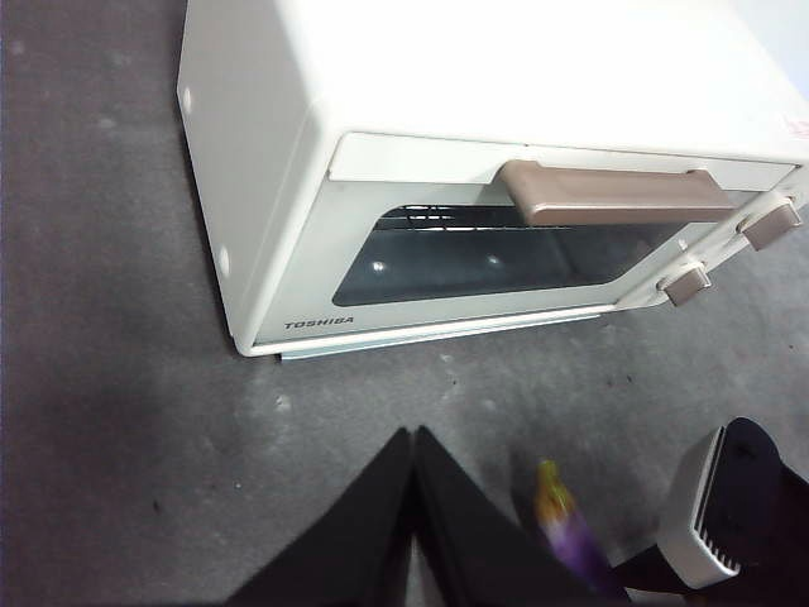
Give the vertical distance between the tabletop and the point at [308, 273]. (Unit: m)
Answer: 0.108 metres
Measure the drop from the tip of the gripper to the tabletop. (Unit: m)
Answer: 0.216 metres
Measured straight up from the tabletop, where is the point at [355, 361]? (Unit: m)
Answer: 0.000 metres
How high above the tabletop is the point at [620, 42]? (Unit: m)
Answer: 0.213 metres
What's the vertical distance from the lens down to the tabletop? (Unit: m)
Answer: 0.324 metres
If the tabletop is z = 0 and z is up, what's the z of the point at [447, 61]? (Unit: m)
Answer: 0.209 metres
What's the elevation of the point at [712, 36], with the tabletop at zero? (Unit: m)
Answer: 0.215 metres
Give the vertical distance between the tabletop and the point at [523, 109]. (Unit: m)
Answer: 0.209 metres
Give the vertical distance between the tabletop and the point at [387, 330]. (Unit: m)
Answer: 0.035 metres
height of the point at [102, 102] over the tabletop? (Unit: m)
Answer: 0.000 metres
